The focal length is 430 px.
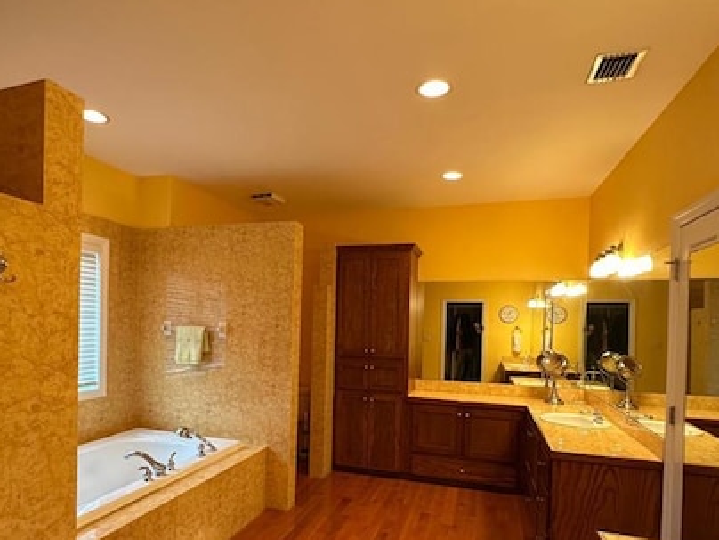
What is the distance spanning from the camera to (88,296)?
3272 millimetres

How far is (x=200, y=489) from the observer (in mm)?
2383

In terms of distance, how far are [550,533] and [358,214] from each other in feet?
11.4

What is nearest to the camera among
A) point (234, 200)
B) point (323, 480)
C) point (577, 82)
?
point (577, 82)

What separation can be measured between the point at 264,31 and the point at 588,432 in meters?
2.99

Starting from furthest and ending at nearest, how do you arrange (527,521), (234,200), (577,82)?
1. (234,200)
2. (527,521)
3. (577,82)

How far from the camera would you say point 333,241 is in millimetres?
5022

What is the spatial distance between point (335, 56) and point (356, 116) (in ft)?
2.07

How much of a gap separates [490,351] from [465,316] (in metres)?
0.43

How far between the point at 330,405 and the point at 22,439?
10.1 ft

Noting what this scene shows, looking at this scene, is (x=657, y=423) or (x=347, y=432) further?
(x=347, y=432)

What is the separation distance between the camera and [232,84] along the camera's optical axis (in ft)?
7.95

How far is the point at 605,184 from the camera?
3855mm

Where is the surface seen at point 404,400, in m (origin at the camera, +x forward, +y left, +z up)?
(4.04, -0.40, -1.27)

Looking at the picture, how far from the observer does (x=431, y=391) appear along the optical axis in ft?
14.2

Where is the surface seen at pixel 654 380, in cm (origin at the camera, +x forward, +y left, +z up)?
(266, -171, -68)

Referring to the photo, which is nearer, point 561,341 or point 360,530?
point 360,530

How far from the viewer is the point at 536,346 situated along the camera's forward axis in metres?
4.18

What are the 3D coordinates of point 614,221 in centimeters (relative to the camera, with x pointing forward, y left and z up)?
(350, -187, 31)

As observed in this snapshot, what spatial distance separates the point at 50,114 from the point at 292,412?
2.53 m

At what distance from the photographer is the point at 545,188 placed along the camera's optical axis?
4.13 meters

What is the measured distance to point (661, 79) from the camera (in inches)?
95.7

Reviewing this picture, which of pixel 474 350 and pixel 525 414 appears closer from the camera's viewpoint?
pixel 525 414
